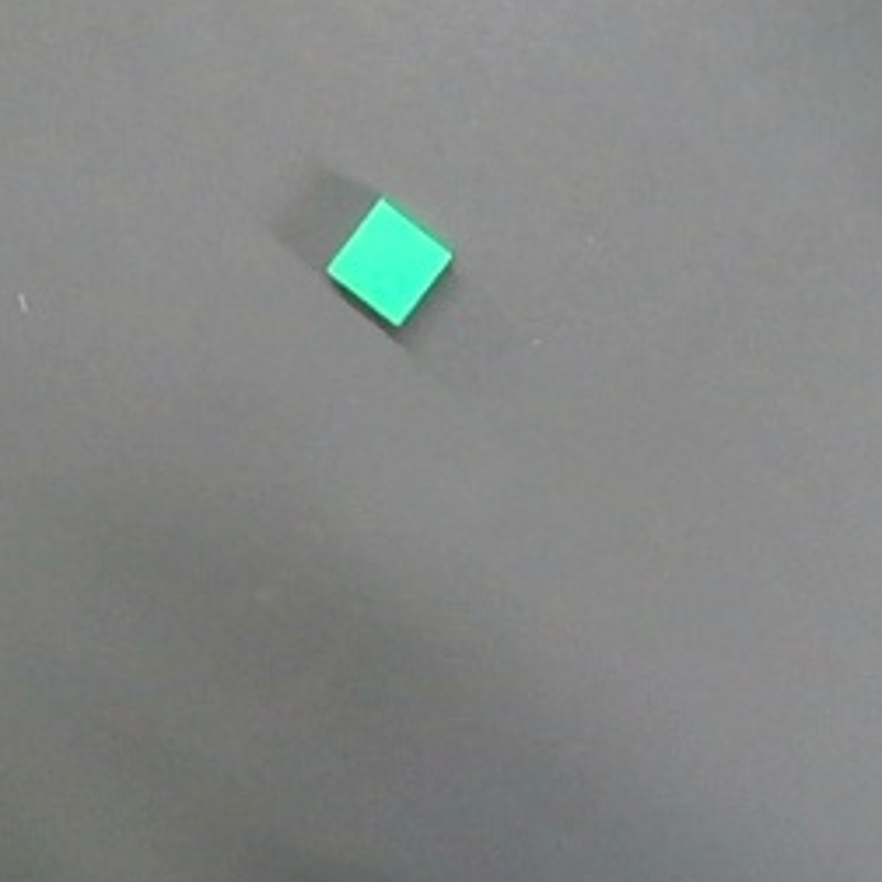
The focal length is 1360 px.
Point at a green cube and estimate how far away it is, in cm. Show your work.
Pixel: (390, 264)
Edges: (354, 234), (428, 293)
Span in the image = sqrt((428 - 354)^2 + (293 - 234)^2) = 95 px
Real span ≈ 3.6 cm
Distance from the camera = focal length * real span / span in the image = 1360 * 3.6 / 95 = 51.5 cm
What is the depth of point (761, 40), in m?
0.529
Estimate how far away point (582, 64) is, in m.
0.531
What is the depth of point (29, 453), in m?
0.575
